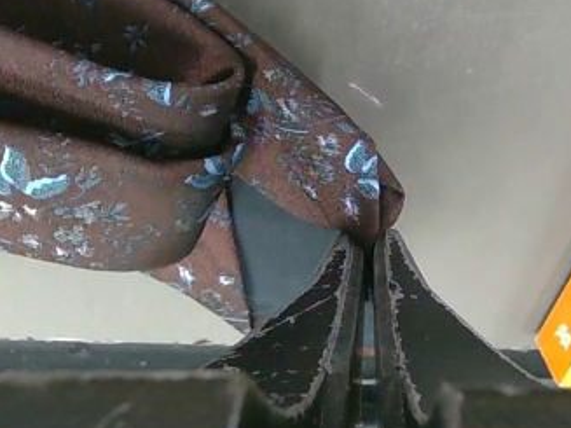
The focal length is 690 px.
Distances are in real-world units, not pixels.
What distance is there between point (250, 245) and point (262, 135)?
3.0 cm

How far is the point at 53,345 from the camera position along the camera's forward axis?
0.21m

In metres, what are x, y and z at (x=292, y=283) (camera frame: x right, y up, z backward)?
(0.002, -0.016, -0.167)

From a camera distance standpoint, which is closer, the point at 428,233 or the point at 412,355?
the point at 412,355

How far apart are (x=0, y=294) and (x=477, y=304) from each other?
0.456 ft

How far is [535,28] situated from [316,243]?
0.07 m

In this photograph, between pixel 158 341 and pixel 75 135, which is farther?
pixel 158 341

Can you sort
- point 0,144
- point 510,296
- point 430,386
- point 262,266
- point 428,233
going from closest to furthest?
point 430,386 < point 0,144 < point 262,266 < point 428,233 < point 510,296

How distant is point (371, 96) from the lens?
165 mm

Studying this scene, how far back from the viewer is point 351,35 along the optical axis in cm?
15.5

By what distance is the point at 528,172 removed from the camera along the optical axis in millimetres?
185

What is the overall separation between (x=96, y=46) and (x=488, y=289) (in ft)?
0.45

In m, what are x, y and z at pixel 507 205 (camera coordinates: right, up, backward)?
(0.064, 0.002, -0.192)

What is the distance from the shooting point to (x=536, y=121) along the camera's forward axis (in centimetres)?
17.4

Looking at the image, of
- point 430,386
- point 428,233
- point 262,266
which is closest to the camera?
point 430,386

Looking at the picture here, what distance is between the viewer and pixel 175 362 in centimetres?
22.3

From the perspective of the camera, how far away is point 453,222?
19.4cm

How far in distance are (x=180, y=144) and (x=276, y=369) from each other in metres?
0.07

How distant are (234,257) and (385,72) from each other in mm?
57

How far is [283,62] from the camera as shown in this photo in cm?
14.2

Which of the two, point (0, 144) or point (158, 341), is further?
point (158, 341)

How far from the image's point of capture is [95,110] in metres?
0.14

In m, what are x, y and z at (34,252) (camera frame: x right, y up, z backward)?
(-0.052, -0.008, -0.155)
